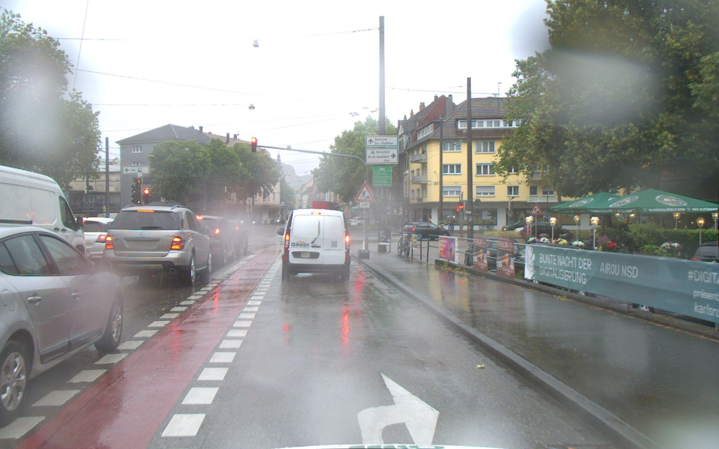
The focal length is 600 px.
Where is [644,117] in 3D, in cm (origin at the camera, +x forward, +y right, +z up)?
(3165, 1460, 515)

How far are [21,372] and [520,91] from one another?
5519cm

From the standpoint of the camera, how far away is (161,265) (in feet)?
42.7

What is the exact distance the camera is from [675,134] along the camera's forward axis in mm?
33386

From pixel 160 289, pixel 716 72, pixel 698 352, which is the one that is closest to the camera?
pixel 698 352

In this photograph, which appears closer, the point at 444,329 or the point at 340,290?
the point at 444,329

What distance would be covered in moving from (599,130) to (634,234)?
36.0 ft

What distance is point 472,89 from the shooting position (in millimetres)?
31637

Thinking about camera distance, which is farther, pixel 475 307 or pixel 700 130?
pixel 700 130

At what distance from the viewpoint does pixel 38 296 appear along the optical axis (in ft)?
16.1

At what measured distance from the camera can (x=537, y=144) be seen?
3798cm

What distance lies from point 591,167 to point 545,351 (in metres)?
27.8

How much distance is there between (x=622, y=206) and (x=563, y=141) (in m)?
10.4

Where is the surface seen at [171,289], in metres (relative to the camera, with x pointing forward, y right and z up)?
(13.15, -4.22, -1.43)

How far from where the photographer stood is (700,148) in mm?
31260

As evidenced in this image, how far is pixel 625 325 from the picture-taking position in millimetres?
9613

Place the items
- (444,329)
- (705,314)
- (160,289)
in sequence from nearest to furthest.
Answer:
(705,314) < (444,329) < (160,289)

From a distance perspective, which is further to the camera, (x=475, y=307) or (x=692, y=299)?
(x=475, y=307)

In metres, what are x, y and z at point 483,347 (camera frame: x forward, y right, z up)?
(7.60, 1.49, -1.51)

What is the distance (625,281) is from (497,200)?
69093 mm

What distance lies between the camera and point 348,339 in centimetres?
1481

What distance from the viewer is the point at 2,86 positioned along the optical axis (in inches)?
2113

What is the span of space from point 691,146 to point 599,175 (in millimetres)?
4640
